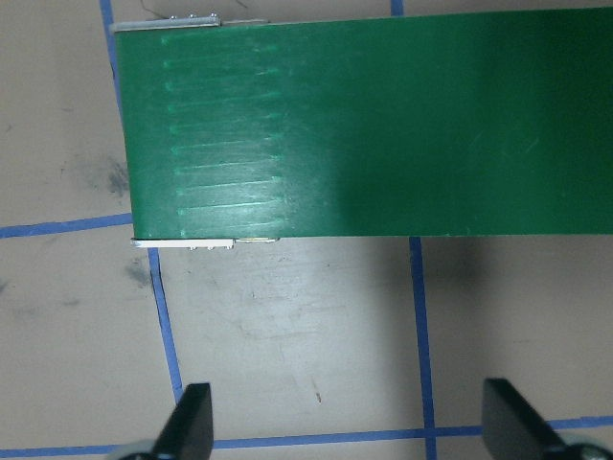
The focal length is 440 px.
In the actual world, the point at (89, 105) is how far from the point at (45, 19) in mm? Reply in plain English.
It comes to 82 mm.
Between the point at (383, 265) and the point at (552, 379), what's the distance in mm? Reply in plain English.
Estimated: 190 mm.
Which has the lower depth value, the point at (184, 58) or the point at (383, 265)? Reply in plain English.
Going with the point at (184, 58).
Say whether the point at (460, 431) is located less than 600 mm from the camera that shot this.
yes
Please report the distance between the lens and the point at (552, 379). Report lengths in mm. Reply in plain English.
Approximately 410 mm.
What's the depth of the point at (45, 19) in this frame in mm? Reply in plain English.
387 mm.
